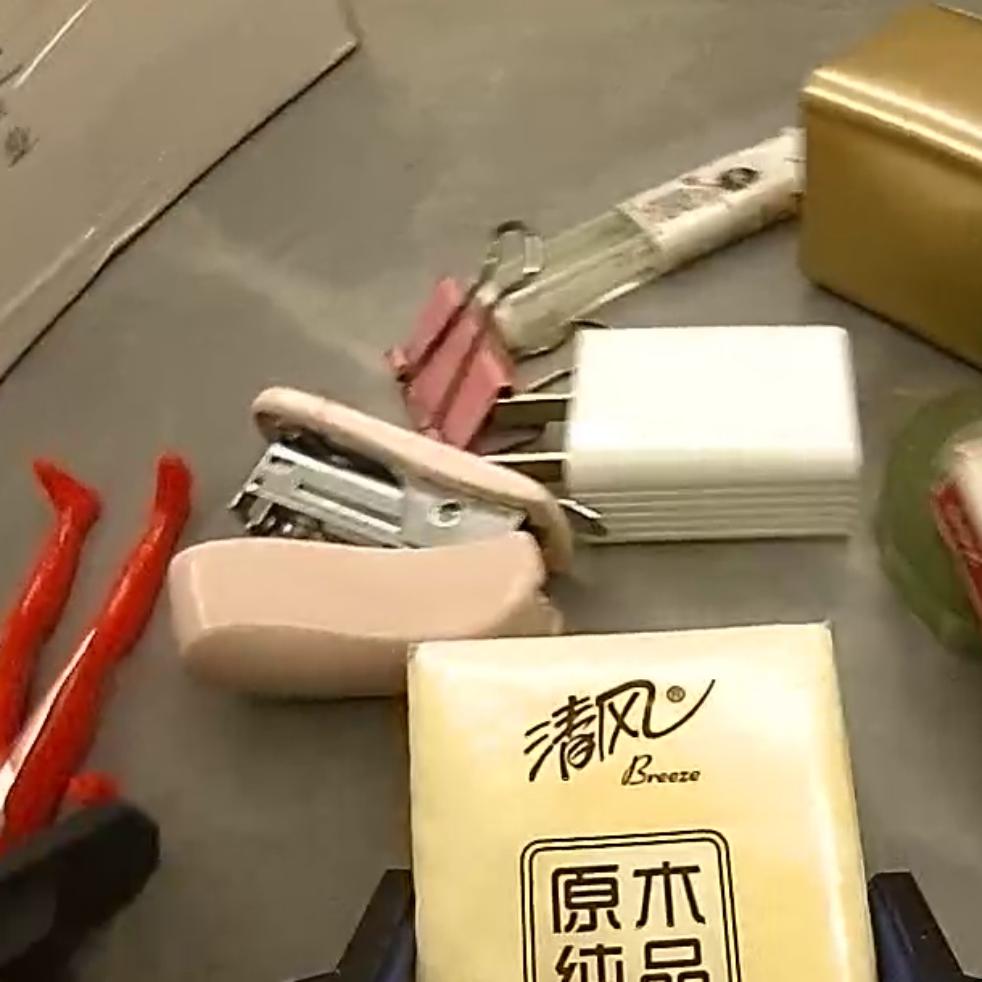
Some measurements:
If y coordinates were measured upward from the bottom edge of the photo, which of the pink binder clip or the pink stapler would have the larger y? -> The pink binder clip.
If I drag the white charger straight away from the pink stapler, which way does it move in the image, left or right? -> Right.
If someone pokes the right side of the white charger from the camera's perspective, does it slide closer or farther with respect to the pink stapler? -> Closer.
